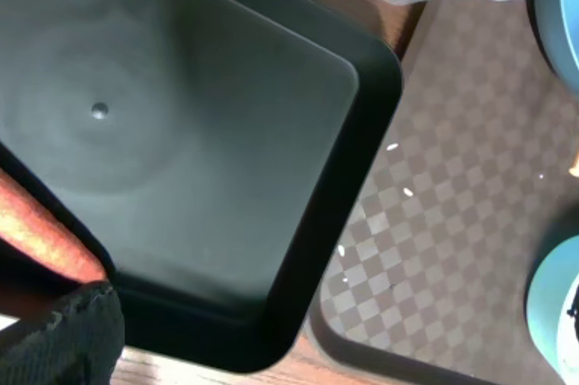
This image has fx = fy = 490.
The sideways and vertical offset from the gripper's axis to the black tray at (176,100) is 9.0 cm left and 2.7 cm down.
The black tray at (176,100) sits 19.6 cm from the gripper's fingertips.
